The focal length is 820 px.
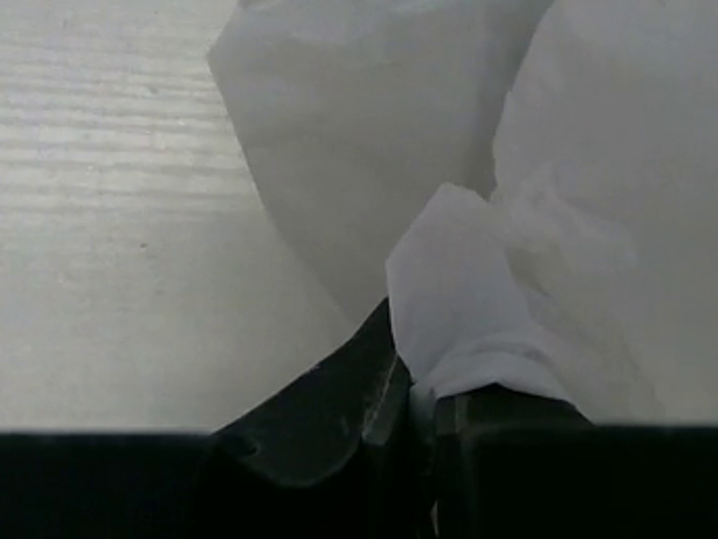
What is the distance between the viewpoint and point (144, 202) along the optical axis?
0.193m

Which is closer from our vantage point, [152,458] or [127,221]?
[152,458]

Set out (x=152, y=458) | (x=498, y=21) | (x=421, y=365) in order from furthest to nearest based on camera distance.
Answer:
(x=498, y=21) > (x=421, y=365) > (x=152, y=458)

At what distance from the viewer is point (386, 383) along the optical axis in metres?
0.096

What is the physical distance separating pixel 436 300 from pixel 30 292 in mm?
112

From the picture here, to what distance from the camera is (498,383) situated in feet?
0.309

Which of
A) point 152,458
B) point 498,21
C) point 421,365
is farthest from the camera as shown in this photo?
point 498,21

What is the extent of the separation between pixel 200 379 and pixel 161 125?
59 millimetres

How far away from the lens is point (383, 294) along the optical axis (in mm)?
197

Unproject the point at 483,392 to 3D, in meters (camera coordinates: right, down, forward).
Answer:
(0.014, 0.014, 0.091)

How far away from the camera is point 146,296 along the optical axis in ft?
0.639

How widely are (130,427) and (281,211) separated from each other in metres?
0.060

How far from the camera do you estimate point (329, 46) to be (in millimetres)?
186

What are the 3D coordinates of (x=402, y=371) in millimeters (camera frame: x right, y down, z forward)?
(6, 12, 101)

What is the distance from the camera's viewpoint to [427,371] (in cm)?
10.0

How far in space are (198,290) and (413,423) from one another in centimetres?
11.7

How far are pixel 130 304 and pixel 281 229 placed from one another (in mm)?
38

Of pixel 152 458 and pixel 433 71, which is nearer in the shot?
pixel 152 458

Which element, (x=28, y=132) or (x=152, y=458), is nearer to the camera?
(x=152, y=458)

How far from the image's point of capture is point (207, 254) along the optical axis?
19.5 centimetres

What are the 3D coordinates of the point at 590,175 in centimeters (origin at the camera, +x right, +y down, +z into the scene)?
(5.5, -2.2, 18.8)

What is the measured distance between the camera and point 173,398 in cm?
19.7
